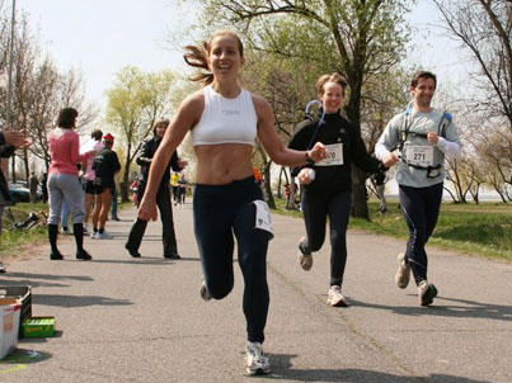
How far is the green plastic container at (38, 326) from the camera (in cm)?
468.0
